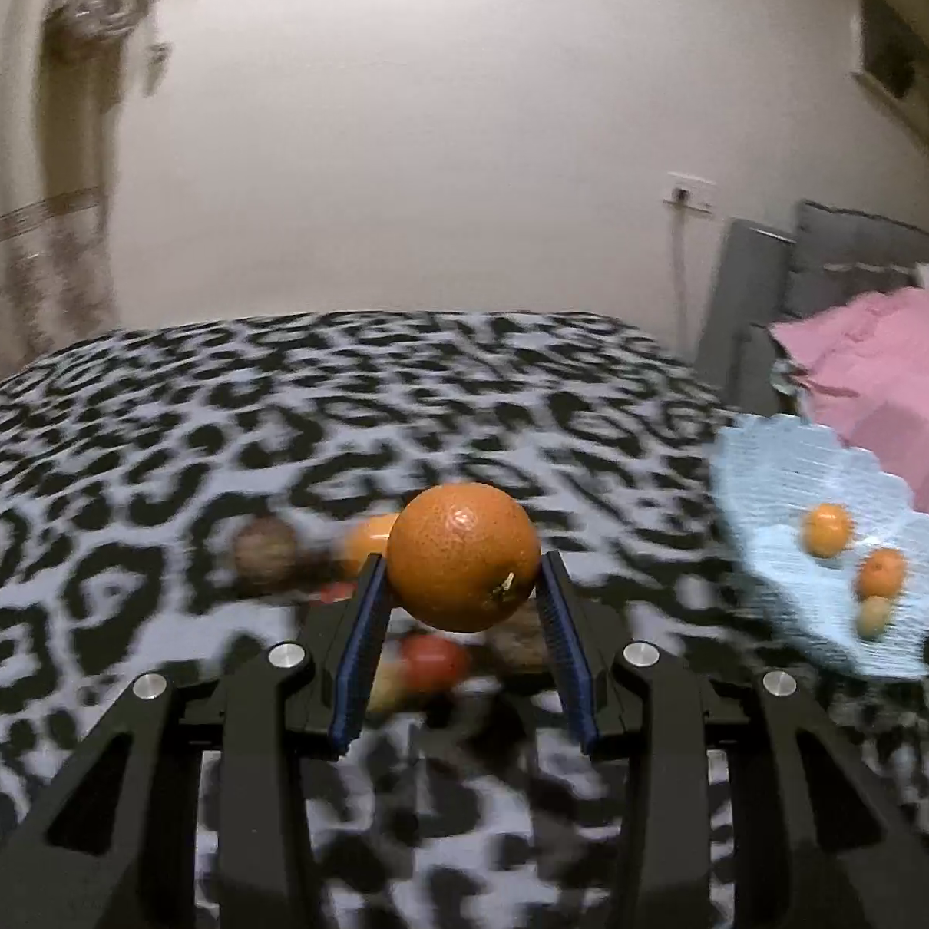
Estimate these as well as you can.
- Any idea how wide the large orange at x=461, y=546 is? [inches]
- 1.5 inches
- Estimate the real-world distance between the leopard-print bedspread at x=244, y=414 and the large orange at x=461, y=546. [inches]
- 10.3 inches
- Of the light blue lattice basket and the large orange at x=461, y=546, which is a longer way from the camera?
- the light blue lattice basket
